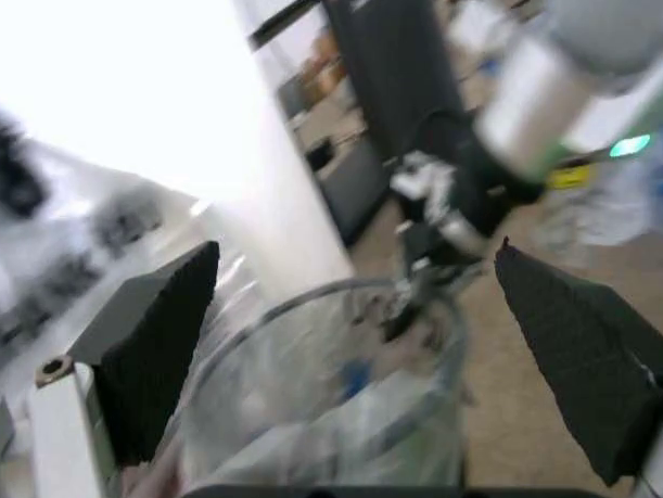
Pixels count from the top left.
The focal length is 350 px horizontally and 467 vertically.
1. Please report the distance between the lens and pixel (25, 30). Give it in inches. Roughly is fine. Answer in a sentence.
The range from the camera to pixel (25, 30) is 16 inches.
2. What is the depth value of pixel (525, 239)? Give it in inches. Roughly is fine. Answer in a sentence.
The camera depth at pixel (525, 239) is 29 inches.
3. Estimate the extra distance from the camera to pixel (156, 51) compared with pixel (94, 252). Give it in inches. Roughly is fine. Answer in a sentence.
Measured from the camera, pixel (156, 51) sits behind pixel (94, 252) by 6 inches.
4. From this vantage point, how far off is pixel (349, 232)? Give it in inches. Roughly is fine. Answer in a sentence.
From the viewpoint of this photo, pixel (349, 232) is 44 inches away.
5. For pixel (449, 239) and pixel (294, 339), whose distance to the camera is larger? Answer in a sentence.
Looking at pixel (449, 239) and pixel (294, 339), the one further back is pixel (294, 339).
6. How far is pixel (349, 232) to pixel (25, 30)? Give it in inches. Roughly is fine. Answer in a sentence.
The 3D distance between pixel (349, 232) and pixel (25, 30) comes to 33 inches.
